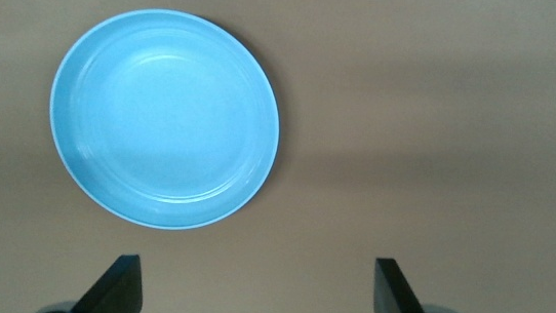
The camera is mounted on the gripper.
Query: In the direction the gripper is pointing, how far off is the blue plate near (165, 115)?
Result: 20.4cm
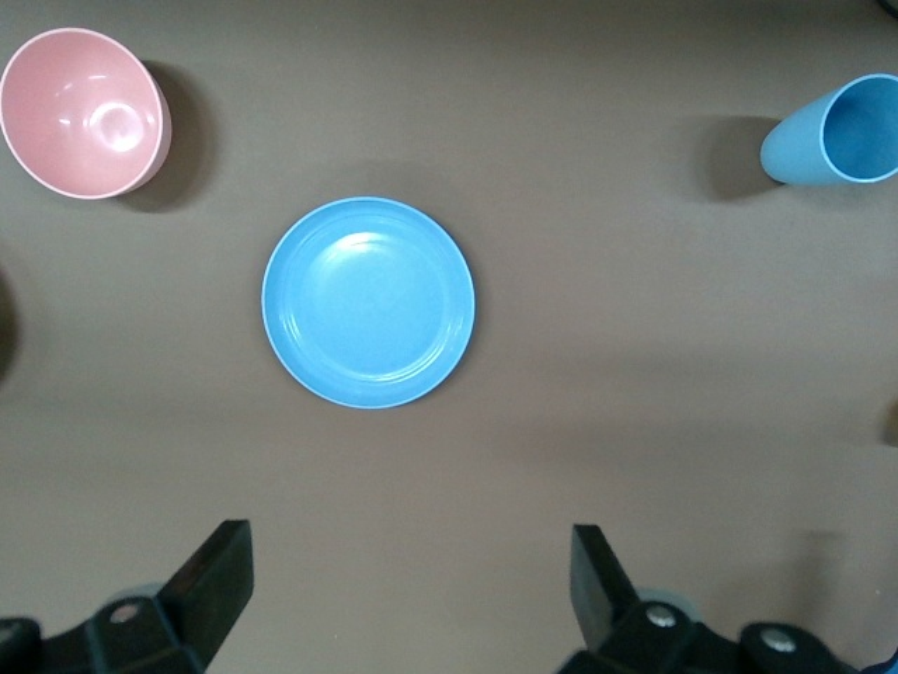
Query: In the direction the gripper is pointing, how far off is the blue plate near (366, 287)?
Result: 36.8cm
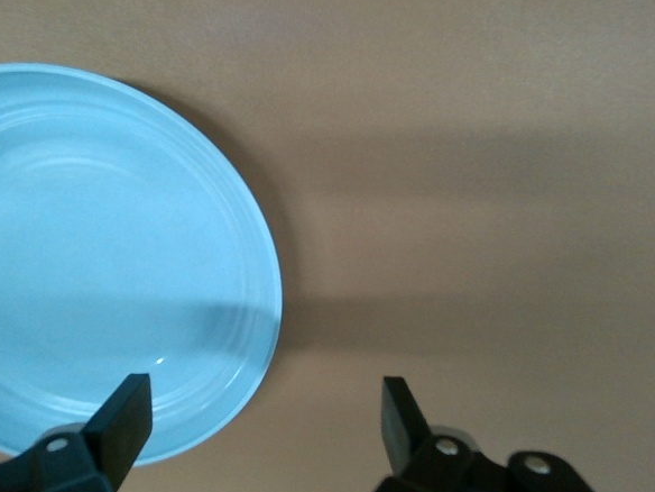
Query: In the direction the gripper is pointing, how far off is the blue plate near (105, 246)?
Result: 5.3cm
